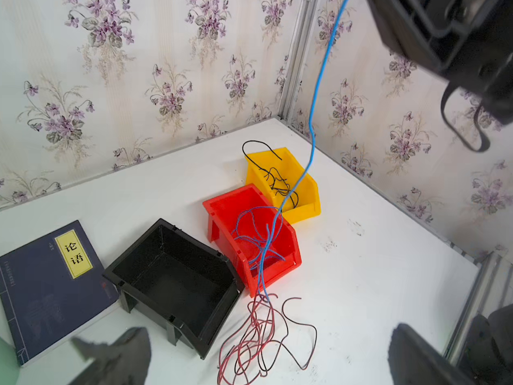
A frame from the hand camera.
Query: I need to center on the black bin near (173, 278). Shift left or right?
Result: left
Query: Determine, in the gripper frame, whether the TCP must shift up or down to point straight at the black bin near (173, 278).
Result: down
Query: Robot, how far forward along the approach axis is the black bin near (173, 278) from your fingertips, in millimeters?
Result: 297 millimeters
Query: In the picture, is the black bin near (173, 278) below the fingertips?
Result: no
